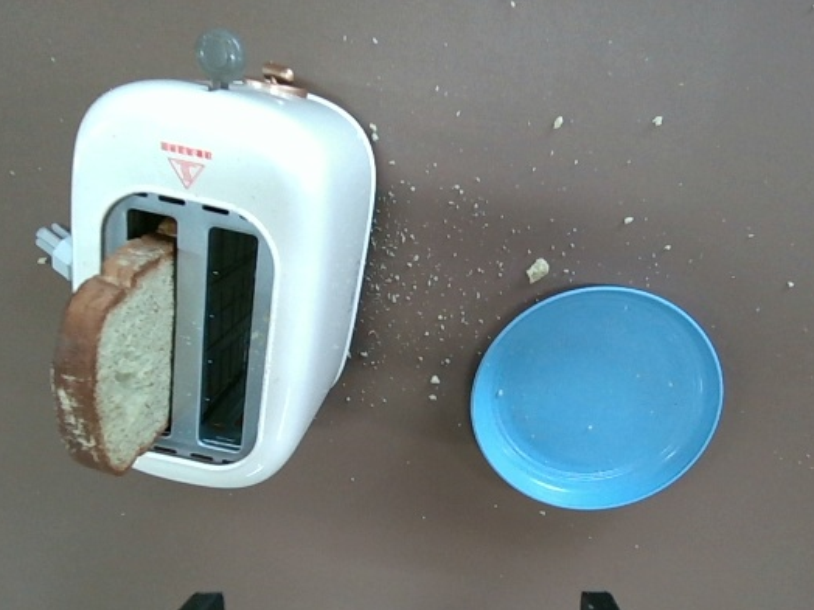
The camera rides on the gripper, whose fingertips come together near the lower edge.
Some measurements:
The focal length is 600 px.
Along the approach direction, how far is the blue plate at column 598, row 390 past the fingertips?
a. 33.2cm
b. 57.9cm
a
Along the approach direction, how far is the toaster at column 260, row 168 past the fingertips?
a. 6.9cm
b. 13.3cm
b
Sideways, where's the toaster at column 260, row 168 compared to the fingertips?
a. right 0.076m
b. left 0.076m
b
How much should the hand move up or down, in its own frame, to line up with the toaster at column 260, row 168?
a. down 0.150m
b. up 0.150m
b
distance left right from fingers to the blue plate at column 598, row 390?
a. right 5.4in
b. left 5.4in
a
